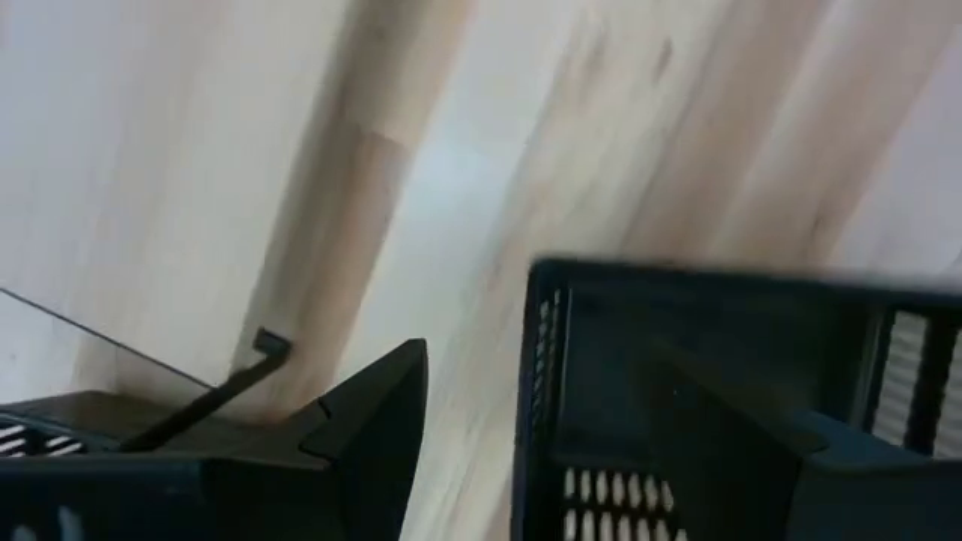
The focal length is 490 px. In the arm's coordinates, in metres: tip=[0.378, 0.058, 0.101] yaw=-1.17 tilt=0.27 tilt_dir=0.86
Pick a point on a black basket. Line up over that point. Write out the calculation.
Black basket: pixel (797, 331)
Spot straight below the gripper: (537, 314)
Offset right in the picture ≈ 0.108 m
Offset up in the picture ≈ -0.014 m
Picture right, in the arm's axes = (cos(yaw), sin(yaw)) = (cos(-1.17), sin(-1.17)) = (0.390, -0.921)
Picture up, in the arm's axes = (-sin(yaw), cos(yaw)) = (0.921, 0.390)
Move = offset right · picture right + offset up · picture up = 0.108 · (0.390, -0.921) + (-0.014) · (0.921, 0.390) = (0.029, -0.105) m
Target = tip + move = (0.378, 0.058) + (0.029, -0.105) = (0.407, -0.047) m
Distance to move = √(0.029² + (-0.105)²) = 0.109 m
Lined up before the move (within 0.02 m)? 0.109 ≥ 0.02, so no
